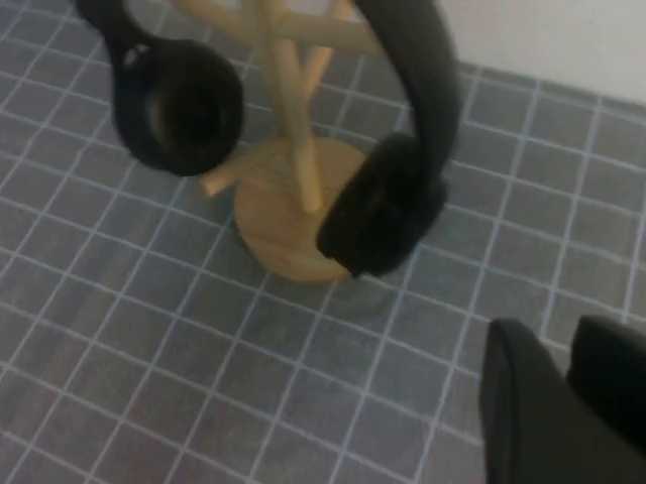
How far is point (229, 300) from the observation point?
0.505 metres

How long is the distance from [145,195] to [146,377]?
18.4 centimetres

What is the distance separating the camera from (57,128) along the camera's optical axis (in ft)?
2.053

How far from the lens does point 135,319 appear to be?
1.632ft

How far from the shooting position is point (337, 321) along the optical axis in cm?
48.9

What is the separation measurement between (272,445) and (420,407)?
0.364 feet

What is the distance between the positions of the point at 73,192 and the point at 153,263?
0.394 ft

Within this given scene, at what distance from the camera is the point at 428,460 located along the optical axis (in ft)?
1.404

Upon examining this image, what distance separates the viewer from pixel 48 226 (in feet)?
1.820

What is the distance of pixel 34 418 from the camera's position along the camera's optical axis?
451mm

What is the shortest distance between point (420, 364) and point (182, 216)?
0.251 m

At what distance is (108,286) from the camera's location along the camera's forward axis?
20.31 inches

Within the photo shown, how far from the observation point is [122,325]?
495 millimetres

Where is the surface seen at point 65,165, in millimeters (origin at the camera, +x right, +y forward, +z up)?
(-242, 596, 81)

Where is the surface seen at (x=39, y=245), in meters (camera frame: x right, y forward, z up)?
(-0.242, 0.542, 0.003)

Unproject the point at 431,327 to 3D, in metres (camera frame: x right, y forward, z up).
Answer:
(0.092, 0.481, -0.062)

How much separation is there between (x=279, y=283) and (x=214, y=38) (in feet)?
1.058

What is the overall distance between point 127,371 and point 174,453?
7.7 cm
